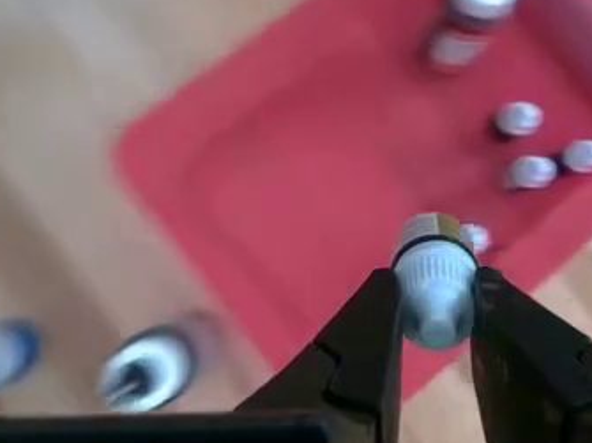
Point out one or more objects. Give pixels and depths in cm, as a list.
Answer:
- small capped bottle (432, 281): 10.1 cm

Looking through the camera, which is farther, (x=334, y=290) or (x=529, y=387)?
(x=334, y=290)

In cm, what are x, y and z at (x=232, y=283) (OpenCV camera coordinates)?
(-3.5, 3.6, 34.5)

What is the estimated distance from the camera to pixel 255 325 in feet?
1.128

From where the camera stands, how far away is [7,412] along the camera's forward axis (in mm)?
345

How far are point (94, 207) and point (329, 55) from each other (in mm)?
164

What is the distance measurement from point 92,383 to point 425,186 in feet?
0.729

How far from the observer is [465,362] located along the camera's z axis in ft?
1.110

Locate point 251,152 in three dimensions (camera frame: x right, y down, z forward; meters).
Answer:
(-0.025, -0.041, 0.347)

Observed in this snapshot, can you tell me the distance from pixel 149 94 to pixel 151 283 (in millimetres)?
111

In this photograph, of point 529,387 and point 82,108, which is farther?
point 82,108

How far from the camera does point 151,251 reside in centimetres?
34.9

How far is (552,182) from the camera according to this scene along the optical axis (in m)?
0.341

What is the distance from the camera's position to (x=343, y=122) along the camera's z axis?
0.347 meters

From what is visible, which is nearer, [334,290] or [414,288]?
[414,288]

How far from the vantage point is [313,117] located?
347 millimetres

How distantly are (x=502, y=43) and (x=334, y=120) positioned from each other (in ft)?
0.391

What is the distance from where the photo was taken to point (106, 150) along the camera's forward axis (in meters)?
0.350
